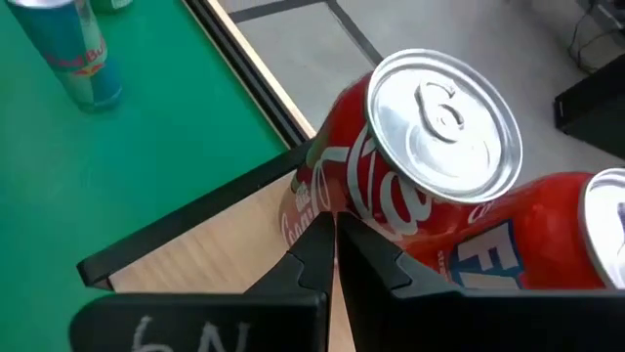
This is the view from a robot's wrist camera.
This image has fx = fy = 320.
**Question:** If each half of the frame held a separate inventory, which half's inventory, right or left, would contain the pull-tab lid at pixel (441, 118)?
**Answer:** right

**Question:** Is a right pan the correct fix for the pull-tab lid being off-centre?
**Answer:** yes

